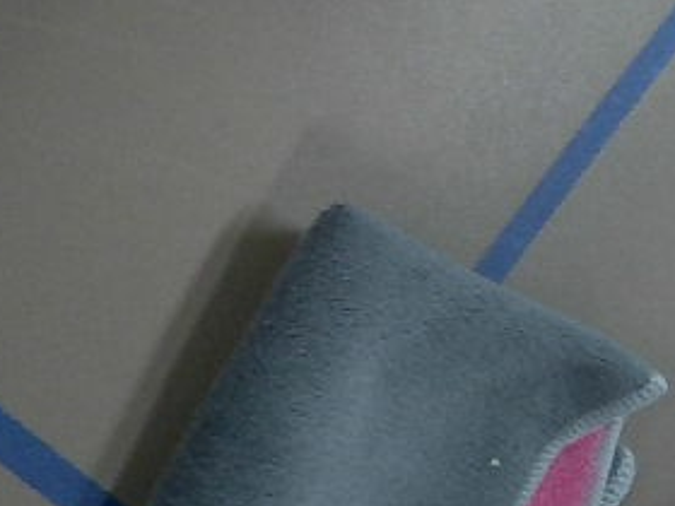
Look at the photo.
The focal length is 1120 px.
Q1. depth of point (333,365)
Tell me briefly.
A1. Point (333,365) sits 28.3 centimetres from the camera.

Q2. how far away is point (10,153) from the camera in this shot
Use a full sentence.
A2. Relative to the camera, point (10,153) sits at a depth of 27.7 centimetres.

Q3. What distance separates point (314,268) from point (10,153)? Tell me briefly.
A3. The Euclidean distance from point (314,268) to point (10,153) measures 8.0 centimetres.

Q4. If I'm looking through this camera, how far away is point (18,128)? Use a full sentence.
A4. Relative to the camera, point (18,128) sits at a depth of 27.7 centimetres.

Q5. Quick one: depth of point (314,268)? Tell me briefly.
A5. Point (314,268) sits 28.2 centimetres from the camera.

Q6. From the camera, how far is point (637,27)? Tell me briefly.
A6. The depth at point (637,27) is 34.3 centimetres.

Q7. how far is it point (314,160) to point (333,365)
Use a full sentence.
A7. The segment joining point (314,160) and point (333,365) has a length of 5.9 centimetres.

